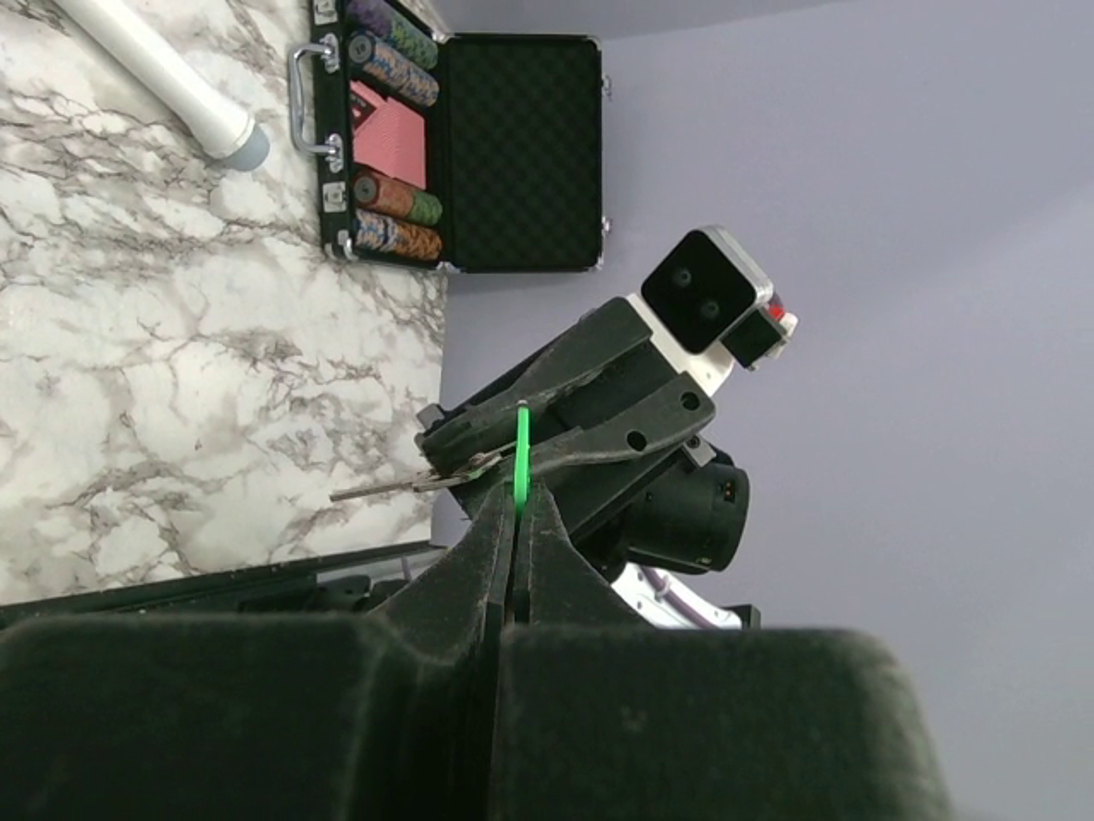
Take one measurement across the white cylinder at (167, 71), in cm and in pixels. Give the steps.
Real size ≈ 3.4 cm
Edge pixels: (149, 90), (182, 57)
Size in the image = sqrt((182 - 149)^2 + (90 - 57)^2) = 47 px
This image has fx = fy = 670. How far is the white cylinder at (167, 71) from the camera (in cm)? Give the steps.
Depth = focal length * real size / size in the image = 670 * 3.4 / 47 = 48.5 cm
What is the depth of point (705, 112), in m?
0.909
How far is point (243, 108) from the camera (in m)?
0.533
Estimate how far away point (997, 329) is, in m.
0.775
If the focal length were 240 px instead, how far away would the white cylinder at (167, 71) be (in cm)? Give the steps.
Depth = focal length * real size / size in the image = 240 * 3.4 / 47 = 17.4 cm
